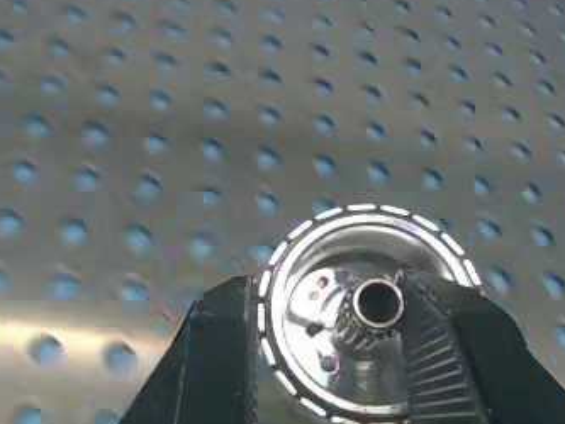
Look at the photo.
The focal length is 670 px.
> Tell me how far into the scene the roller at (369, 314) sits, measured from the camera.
10.9 cm.
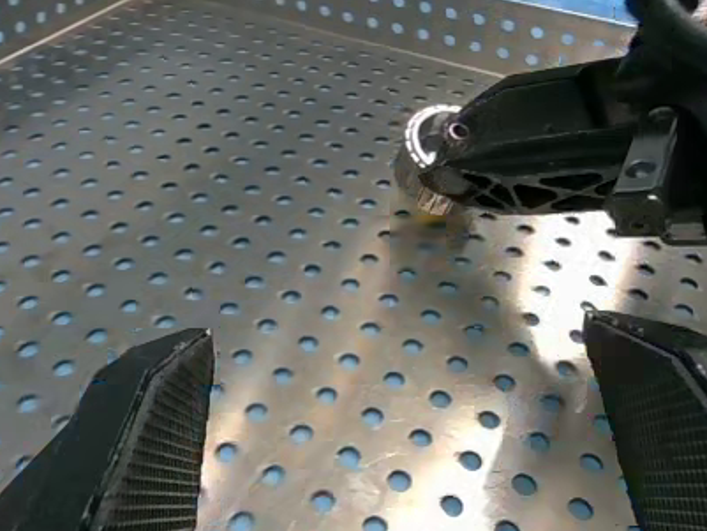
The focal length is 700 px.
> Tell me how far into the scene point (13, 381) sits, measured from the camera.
20.8 cm.
